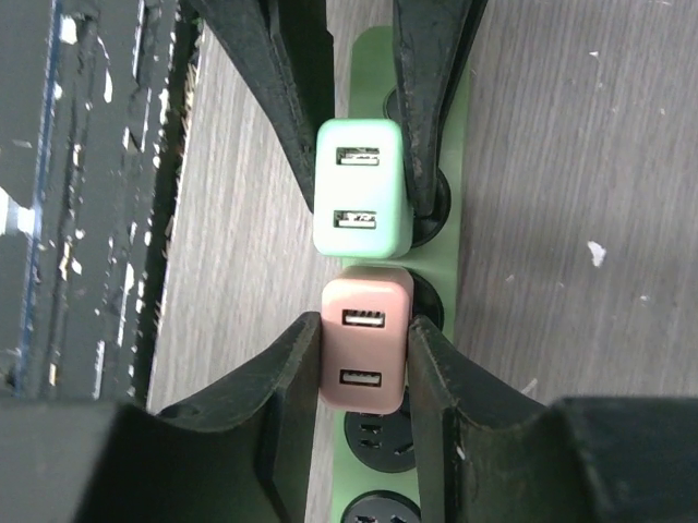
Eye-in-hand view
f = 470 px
**How far away does pixel (586,341) sit from the point where this was shot? Roughly is fine. Tell me briefly.**
The camera is 197 millimetres from pixel (586,341).

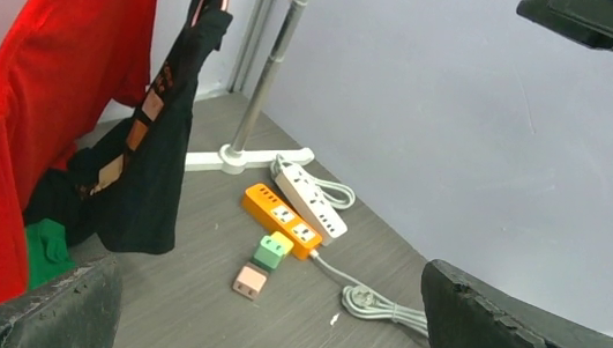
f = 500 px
**How far away does pixel (510,164) sit from the point where this was shot? Roughly is fine. Tell me briefly.**
The camera is 870 millimetres from pixel (510,164).

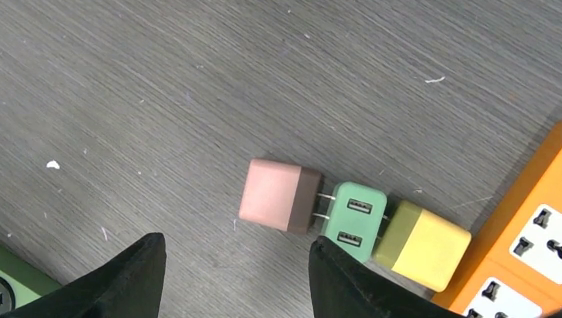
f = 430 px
**How far away does pixel (67,157) sit from the point where this was shot? Roughly is fine. Tell me briefly.**
The camera is 305 millimetres from pixel (67,157).

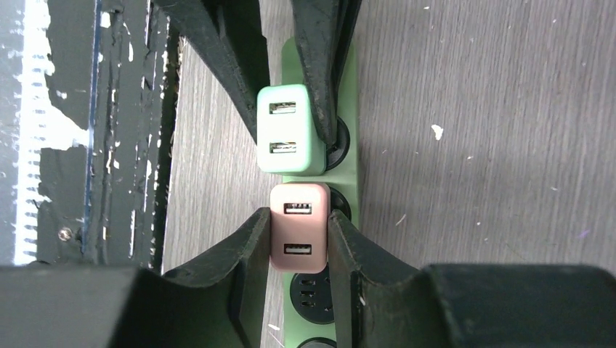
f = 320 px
**How far away does pixel (385,48) sit from the point where this was shot? Roughly is fine. Tell me briefly.**
The camera is 213 millimetres from pixel (385,48).

